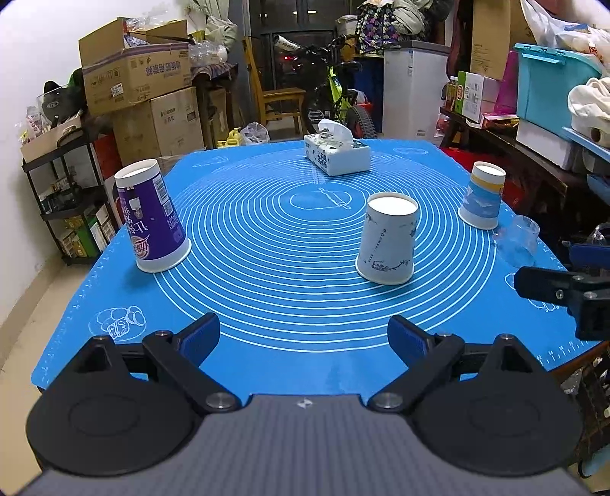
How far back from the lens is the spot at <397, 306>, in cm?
25.5 cm.
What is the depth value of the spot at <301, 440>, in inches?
1.8 in.
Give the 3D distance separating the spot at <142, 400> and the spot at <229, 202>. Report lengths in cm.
41.4 cm.
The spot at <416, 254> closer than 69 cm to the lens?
Yes.
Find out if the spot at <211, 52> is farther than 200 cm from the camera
No.
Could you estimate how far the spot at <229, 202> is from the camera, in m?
0.441 m.
